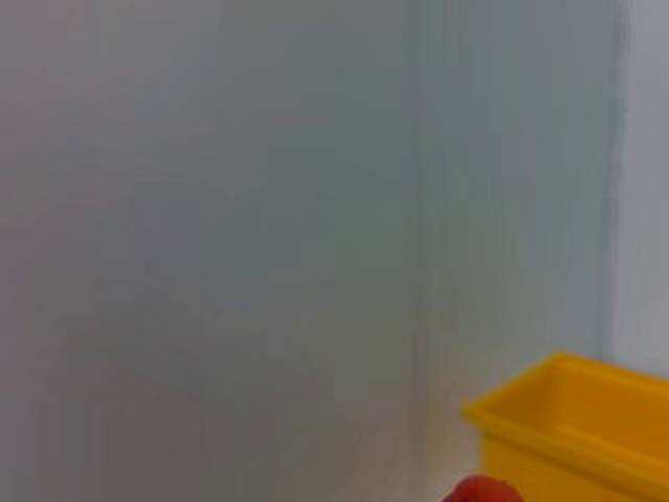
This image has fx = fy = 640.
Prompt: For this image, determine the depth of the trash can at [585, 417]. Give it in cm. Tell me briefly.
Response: In this image, the depth of the trash can at [585, 417] is roughly 48.3 cm.

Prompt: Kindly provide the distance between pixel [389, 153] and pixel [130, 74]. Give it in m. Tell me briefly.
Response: The actual distance between pixel [389, 153] and pixel [130, 74] is close to 0.188 m.

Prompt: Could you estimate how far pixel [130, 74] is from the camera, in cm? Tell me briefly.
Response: The range from the camera to pixel [130, 74] is 26.2 cm.

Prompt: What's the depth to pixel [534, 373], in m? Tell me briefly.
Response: Looking through the camera, pixel [534, 373] is about 0.485 m away.

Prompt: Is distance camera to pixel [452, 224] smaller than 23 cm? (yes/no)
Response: No

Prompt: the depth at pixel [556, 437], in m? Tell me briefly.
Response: Pixel [556, 437] lies at roughly 0.499 m from the camera.

